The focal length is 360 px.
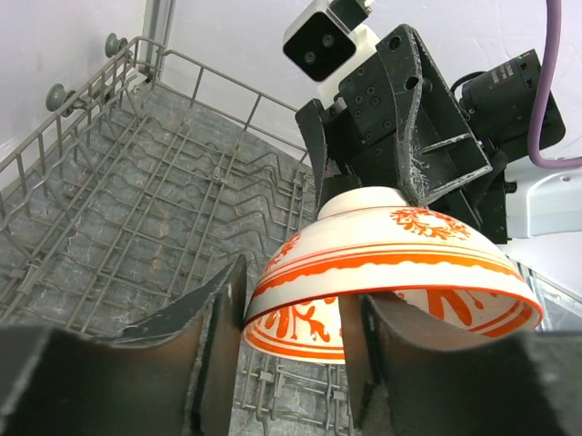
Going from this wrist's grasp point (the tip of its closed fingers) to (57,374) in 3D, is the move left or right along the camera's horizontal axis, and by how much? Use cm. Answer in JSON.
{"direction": "left", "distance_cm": 2.1}

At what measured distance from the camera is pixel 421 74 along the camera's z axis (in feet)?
0.653

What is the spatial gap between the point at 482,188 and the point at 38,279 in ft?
1.290

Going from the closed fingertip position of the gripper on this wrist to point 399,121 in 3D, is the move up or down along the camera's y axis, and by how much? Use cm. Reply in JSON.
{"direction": "up", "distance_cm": 7.1}

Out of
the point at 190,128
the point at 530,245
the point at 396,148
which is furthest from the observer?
the point at 530,245

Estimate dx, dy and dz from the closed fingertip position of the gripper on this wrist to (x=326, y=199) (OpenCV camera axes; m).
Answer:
(0.019, -0.030, 0.056)

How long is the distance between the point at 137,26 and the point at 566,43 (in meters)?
0.575

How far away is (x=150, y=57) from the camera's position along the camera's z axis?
568mm

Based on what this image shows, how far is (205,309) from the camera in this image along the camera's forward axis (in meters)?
0.090

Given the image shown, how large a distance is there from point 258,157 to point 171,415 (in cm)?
50.2

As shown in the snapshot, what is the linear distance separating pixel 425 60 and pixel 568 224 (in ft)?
0.616

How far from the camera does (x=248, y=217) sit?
474 mm

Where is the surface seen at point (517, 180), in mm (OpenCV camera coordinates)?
(181, -32, 288)

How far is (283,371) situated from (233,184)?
25.3 cm

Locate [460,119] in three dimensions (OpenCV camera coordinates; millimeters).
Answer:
(96, -58, 206)

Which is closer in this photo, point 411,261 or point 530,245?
point 411,261

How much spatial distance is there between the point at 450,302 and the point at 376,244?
0.259 feet

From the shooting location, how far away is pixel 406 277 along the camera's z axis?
0.098 m

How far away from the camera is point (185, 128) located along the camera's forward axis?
20.42 inches

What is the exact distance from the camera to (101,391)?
0.041 m

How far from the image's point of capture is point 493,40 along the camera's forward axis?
45.7cm

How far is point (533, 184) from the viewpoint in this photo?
0.283m

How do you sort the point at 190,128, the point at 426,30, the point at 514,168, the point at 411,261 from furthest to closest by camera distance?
the point at 190,128 > the point at 426,30 > the point at 514,168 > the point at 411,261

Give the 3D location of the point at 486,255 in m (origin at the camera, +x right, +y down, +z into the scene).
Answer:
(0.059, 0.011, 0.111)

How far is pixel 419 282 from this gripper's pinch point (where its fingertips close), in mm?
63

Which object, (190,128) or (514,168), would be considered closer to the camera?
(514,168)

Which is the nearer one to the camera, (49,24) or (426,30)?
(49,24)
